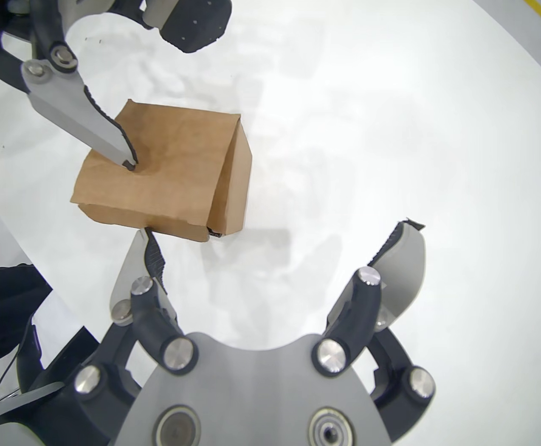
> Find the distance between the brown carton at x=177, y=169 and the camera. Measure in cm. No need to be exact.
Looks like 12 cm.
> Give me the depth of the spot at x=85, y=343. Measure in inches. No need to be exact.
I'd estimate 19 in.
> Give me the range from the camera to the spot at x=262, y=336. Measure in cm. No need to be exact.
22 cm or so.
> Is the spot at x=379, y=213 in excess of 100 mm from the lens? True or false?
True.
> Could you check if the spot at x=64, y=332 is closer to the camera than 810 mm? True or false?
True.
